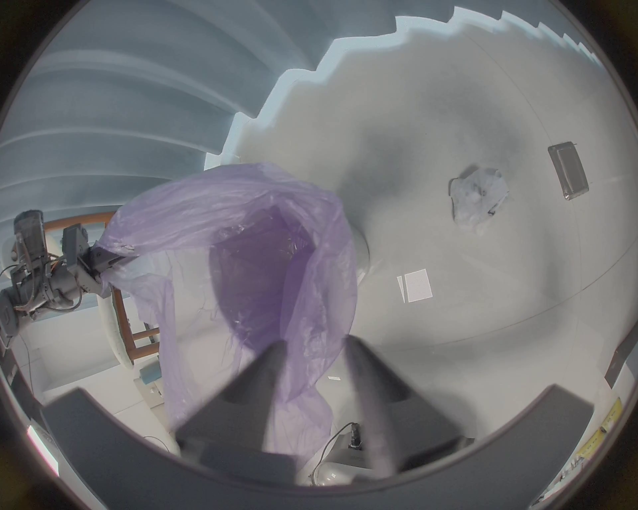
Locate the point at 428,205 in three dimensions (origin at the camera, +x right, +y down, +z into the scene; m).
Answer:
(0.211, -0.096, 0.290)

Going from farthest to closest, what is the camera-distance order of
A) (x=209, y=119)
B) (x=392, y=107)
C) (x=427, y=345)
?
(x=209, y=119), (x=427, y=345), (x=392, y=107)

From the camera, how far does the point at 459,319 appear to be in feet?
0.930

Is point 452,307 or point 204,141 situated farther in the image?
point 204,141

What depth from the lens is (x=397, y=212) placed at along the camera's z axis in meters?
0.320

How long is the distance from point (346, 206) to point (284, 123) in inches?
11.92

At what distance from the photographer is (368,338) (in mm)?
391

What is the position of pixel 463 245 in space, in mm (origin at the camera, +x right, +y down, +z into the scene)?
(276, -19, 267)

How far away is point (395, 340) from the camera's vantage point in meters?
0.358

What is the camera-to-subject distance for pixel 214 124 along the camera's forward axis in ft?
1.356

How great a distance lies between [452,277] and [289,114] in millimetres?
561

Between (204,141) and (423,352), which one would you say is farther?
(204,141)

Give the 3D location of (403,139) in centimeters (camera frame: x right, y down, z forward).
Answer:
(17.1, -23.3, 28.4)

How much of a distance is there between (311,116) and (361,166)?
0.196 meters

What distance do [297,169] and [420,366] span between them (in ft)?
1.899

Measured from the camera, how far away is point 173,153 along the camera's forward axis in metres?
0.435

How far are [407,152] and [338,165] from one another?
0.491 ft

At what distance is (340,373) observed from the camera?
1.480 ft

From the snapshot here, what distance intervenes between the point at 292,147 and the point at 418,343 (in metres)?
0.571

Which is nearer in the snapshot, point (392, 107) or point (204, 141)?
point (392, 107)

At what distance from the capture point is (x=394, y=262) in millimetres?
339

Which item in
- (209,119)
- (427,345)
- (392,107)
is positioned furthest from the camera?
(209,119)

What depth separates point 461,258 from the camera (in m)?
0.272
